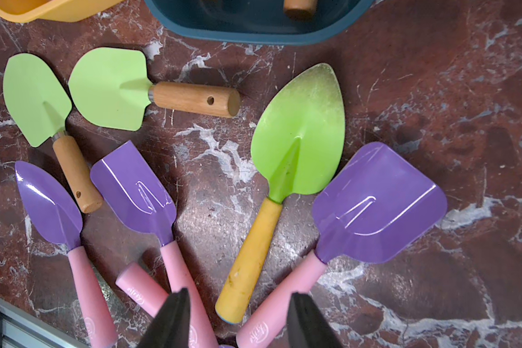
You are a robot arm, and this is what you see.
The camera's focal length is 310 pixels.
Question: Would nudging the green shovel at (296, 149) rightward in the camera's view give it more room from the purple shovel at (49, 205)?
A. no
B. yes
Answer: B. yes

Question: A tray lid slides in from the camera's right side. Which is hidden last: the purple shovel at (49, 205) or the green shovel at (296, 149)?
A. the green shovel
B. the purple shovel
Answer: B. the purple shovel

